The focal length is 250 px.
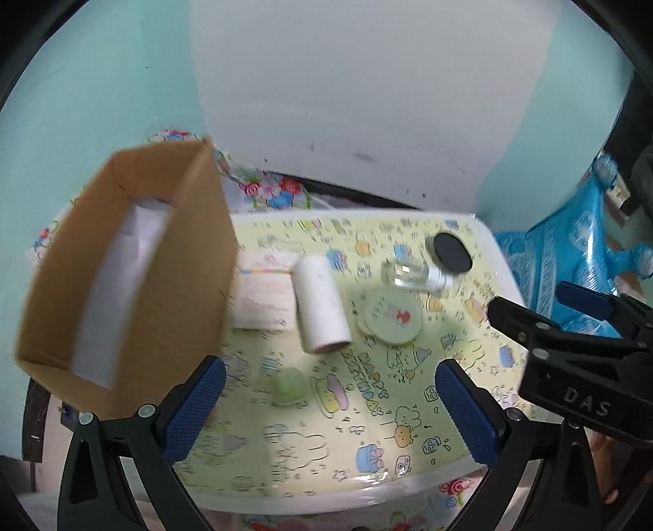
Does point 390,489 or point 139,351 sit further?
point 390,489

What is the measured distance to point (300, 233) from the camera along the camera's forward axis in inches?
13.71

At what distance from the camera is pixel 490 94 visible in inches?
11.58

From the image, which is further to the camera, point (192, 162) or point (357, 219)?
point (357, 219)

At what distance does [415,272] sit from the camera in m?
0.333

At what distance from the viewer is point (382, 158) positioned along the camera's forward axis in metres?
0.513

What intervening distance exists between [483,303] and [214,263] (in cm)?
35.5

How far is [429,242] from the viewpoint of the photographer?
0.364m

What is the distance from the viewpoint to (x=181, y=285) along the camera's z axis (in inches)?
6.52

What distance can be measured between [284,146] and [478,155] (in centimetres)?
45.9

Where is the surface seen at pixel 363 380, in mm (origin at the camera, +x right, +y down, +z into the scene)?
(39, 109, 258)

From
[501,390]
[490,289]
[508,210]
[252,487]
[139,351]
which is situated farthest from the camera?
[508,210]

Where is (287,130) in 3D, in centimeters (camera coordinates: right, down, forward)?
(-9.7, -35.8, 52.1)

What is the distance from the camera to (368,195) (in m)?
0.618

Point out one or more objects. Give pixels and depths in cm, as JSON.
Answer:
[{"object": "white roll", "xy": [320, 311], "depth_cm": 27.0}, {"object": "paper card", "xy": [263, 302], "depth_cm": 29.1}, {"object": "round green tin", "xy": [392, 319], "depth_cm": 29.4}]

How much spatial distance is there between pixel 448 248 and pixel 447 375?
28.9cm

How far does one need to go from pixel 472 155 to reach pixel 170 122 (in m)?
0.832

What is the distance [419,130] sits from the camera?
426mm
